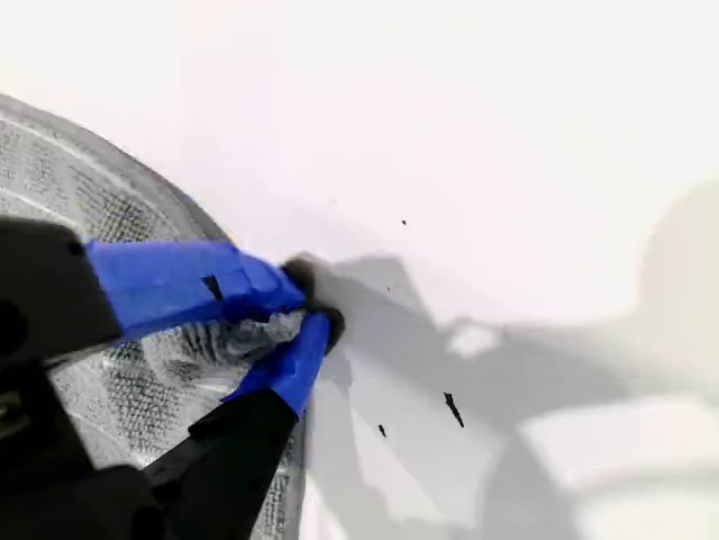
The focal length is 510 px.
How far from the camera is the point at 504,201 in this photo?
104mm

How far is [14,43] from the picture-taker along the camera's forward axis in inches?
6.18

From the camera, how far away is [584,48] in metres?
0.093

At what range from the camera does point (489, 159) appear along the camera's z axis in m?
0.103

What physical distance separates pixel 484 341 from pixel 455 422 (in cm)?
2.5

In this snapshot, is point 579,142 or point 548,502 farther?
point 548,502

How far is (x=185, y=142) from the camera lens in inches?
5.41

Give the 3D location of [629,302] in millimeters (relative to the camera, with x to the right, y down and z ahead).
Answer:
(52, 6, 100)

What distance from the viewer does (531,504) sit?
0.401 ft

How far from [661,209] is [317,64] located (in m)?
0.076

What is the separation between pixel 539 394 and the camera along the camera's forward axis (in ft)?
0.370

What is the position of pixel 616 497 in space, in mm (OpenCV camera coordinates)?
(56, 51, 113)

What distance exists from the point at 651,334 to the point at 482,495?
57 mm

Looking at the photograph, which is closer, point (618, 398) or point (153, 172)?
point (618, 398)

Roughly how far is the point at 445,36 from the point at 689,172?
0.171 feet

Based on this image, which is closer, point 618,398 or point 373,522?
point 618,398

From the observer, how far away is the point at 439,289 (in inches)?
4.56

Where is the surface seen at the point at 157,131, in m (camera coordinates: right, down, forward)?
(-0.057, -0.038, 0.141)

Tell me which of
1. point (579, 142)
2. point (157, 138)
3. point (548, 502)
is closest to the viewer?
point (579, 142)

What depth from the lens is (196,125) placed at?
0.135m

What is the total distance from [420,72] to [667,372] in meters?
0.078

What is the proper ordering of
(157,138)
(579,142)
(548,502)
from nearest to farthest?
1. (579,142)
2. (548,502)
3. (157,138)

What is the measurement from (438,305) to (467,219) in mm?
21
